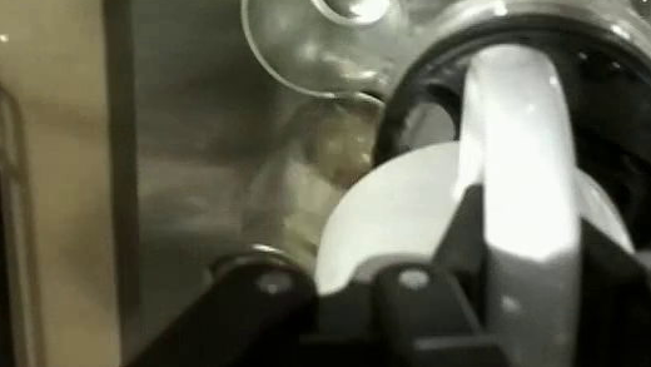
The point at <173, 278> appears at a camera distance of 41.2 centimeters.
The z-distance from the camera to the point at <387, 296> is 12.1 centimeters.
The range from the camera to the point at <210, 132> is 41.4 centimeters.
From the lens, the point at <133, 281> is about 37.9 centimeters away.
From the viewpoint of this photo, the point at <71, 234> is 36.4 centimeters away.
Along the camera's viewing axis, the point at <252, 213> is 45.4 centimeters out.
